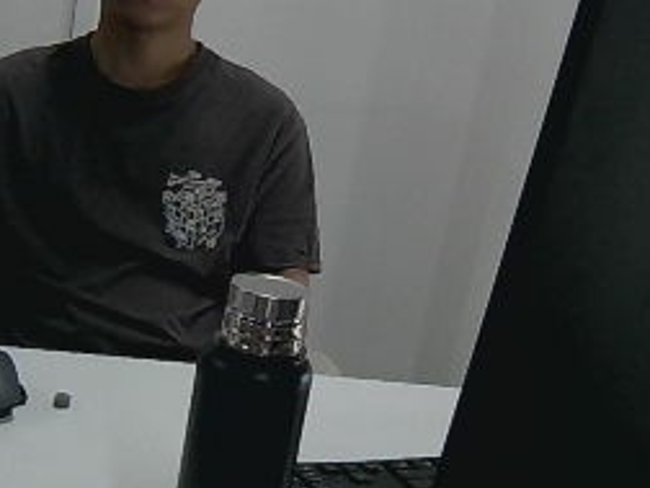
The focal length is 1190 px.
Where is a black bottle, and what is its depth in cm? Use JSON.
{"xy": [254, 378], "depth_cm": 69.6}
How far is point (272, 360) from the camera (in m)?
0.702
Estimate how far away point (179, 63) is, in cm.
153.7
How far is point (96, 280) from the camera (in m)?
1.489
